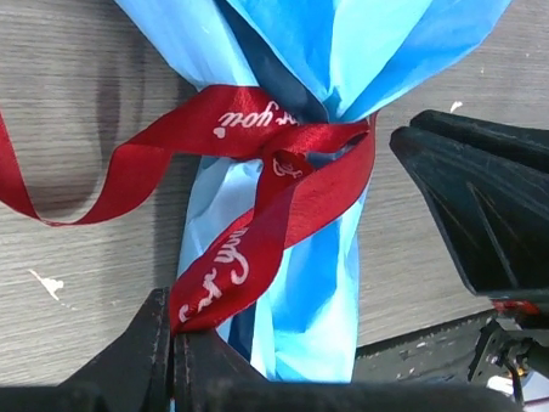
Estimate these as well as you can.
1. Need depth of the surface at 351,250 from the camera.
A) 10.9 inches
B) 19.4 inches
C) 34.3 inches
A
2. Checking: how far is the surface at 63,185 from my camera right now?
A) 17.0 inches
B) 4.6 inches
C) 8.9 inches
C
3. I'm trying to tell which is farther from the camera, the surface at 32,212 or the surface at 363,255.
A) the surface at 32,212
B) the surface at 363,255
B
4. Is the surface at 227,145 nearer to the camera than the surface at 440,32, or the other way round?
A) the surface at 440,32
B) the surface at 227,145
B
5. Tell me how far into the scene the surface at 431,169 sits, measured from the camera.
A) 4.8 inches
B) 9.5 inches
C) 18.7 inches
B
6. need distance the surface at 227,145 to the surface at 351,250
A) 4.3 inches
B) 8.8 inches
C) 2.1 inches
A
